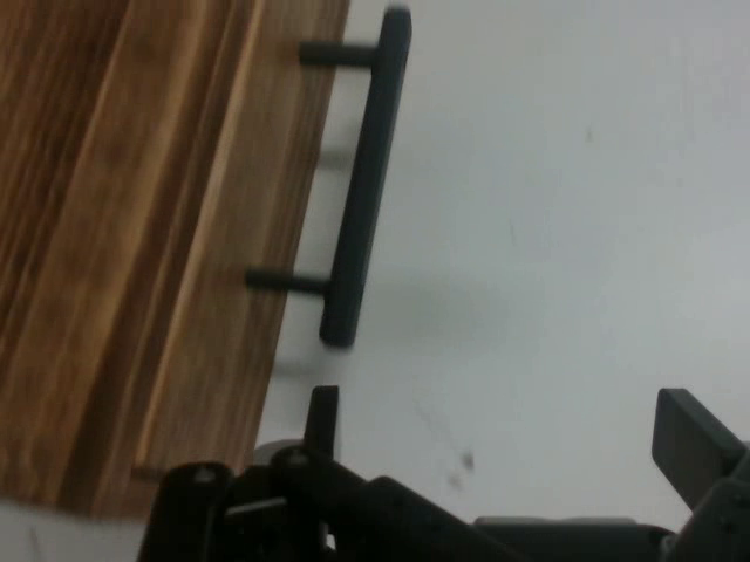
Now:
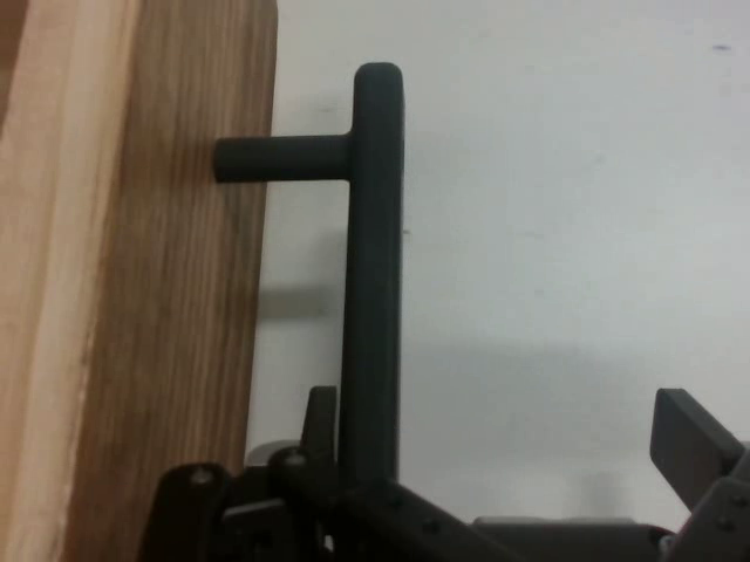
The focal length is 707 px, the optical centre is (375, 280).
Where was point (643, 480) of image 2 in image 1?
[728, 288]
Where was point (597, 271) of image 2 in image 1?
[713, 161]
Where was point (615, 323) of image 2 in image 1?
[722, 194]
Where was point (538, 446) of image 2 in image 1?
[661, 263]
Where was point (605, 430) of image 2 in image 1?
[707, 257]
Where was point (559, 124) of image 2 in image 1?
[698, 66]
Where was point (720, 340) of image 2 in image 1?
out of view
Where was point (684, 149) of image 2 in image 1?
out of view
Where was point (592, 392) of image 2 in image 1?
[701, 234]
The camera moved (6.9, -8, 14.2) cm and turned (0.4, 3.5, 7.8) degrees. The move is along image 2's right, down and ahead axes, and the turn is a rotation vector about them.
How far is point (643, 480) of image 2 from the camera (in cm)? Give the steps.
In image 1: (728, 288)
Lens distortion: small
Corrected for the turn = (728, 288) rotated by (-0.4, -3.5, -7.8) degrees = (674, 249)
Shift in y = 249 − 480 = -231 px
Pixels from centre = 249 − 280 = -31 px
Depth = (focal length × move down − pixels from centre × move ahead) ÷ shift = (707 × (-8) − (-31) × 14.2) ÷ (-231) = (-5656 − (-440.2)) ÷ (-231) = -5215.8 ÷ (-231) = 22.6 cm
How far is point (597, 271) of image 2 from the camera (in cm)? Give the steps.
In image 1: (713, 161)
Lens distortion: small
Corrected for the turn = (713, 161) rotated by (-0.4, -3.5, -7.8) degrees = (643, 128)
Shift in y = 128 − 271 = -143 px
Pixels from centre = 128 − 280 = -152 px
Depth = (focal length × move down − pixels from centre × move ahead) ÷ shift = (707 × (-8) − (-152) × 14.2) ÷ (-143) = (-5656 − (-2158.4)) ÷ (-143) = -3497.6 ÷ (-143) = 24.5 cm
